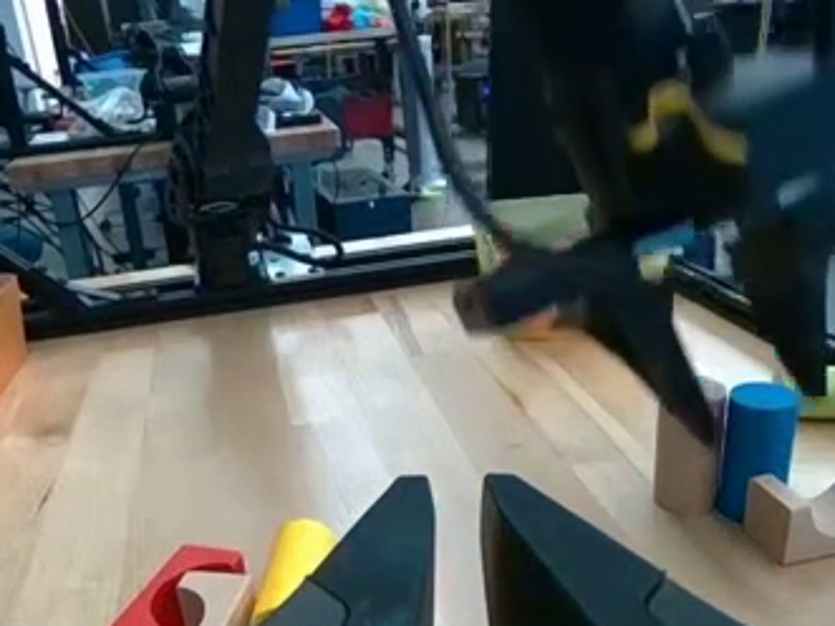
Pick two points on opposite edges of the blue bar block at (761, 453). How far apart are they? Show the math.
Physical size ≈ 2.9 cm
Edge pixels: (724, 448), (791, 457)
Size in the image = √((791 − 724)² + (457 − 448)²) = 68 px
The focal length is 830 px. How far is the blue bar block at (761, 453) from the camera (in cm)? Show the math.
Depth = focal length × physical size ÷ size in the image = 830 × 2.9 ÷ 68 = 35.4 cm
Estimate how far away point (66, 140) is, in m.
1.955
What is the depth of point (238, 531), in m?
0.419
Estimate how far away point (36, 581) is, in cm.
39.6
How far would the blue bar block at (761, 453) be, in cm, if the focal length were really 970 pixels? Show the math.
Depth = focal length × physical size ÷ size in the image = 970 × 2.9 ÷ 68 = 41.4 cm
